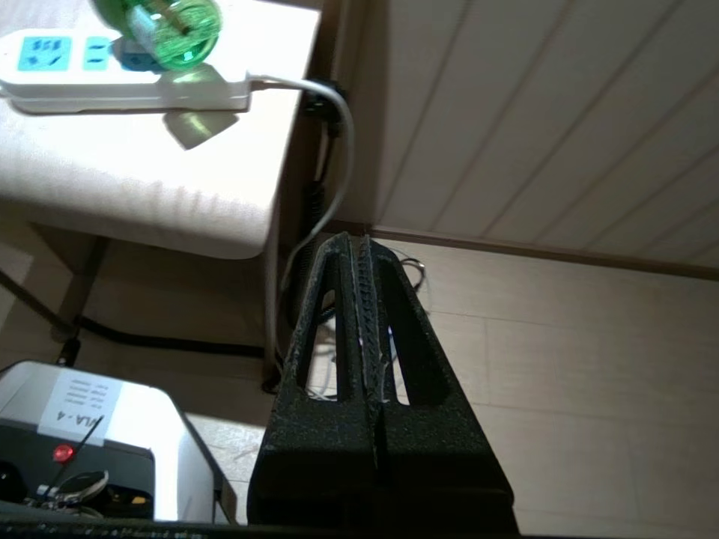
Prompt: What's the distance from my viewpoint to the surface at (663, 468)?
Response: Its depth is about 44.2 inches.

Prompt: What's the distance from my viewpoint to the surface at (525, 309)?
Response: Its depth is about 50.0 inches.

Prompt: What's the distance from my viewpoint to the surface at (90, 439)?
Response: Its depth is about 30.0 inches.

